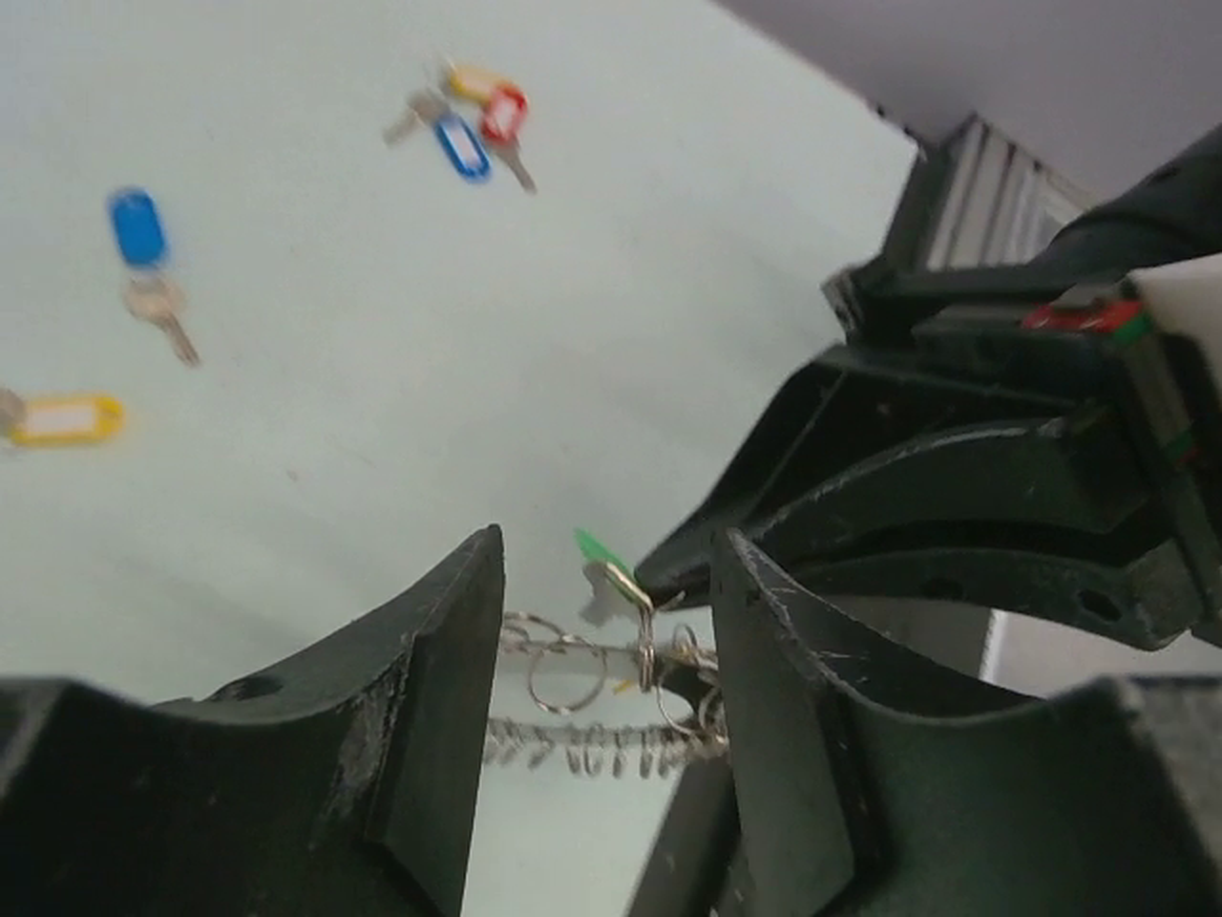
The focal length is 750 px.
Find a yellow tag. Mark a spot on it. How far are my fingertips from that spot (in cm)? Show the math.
Where the fingertips would meet: at (608, 553), depth ≈ 14.9 cm
Yellow tag: at (73, 419), depth ≈ 34.4 cm
Ahead = object depth - fingertip depth = 34.4 - 14.9 = 19.5 cm
Right of the fingertips ≈ -25.2 cm
Down from the fingertips ≈ -3.9 cm
Straight-line distance = sqrt(ahead^2 + right^2 + down^2) = sqrt(19.5^2 + (-25.2)^2 + (-3.9)^2) = 32.1 cm
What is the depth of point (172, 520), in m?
0.349
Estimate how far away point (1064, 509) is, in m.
0.131
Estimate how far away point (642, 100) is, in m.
0.557
